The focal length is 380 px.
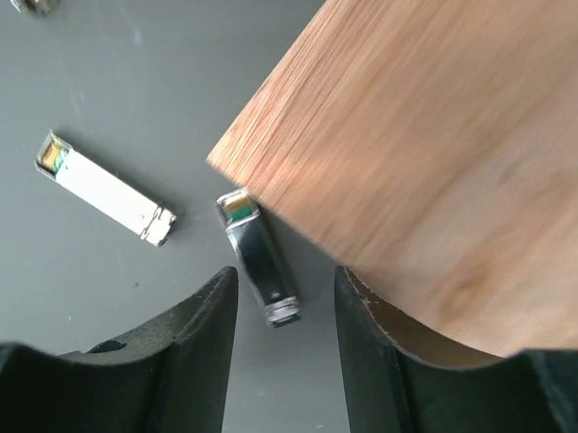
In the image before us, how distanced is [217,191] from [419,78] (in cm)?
8.5

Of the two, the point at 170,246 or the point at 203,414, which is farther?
the point at 170,246

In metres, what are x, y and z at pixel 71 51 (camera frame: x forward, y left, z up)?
(0.136, 0.078, 0.059)

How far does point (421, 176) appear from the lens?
14.0cm

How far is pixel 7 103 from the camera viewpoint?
14.0 centimetres

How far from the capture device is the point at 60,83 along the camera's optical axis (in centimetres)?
13.8

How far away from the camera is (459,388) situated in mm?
45

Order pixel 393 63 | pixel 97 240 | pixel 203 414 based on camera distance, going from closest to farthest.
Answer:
pixel 203 414
pixel 393 63
pixel 97 240

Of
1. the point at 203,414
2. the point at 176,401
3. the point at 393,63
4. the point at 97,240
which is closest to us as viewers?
the point at 176,401

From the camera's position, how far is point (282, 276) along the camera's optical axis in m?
0.15

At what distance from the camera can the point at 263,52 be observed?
5.39 inches

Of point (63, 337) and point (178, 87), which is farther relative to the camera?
point (63, 337)

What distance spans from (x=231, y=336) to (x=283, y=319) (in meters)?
0.04

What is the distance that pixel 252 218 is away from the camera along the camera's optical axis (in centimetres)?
14.8

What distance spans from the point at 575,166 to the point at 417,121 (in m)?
0.07

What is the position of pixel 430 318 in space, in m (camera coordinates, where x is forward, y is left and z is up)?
(0.156, -0.059, -0.043)

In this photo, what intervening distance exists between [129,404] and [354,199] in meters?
0.11

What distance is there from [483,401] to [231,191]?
0.395 feet

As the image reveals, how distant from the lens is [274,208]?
141 mm

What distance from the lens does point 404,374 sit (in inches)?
2.31

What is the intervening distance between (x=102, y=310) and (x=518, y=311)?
17.8 centimetres

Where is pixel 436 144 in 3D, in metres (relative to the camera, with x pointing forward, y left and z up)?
(0.137, -0.054, 0.026)

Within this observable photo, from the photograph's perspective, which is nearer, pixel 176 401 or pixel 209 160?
pixel 176 401
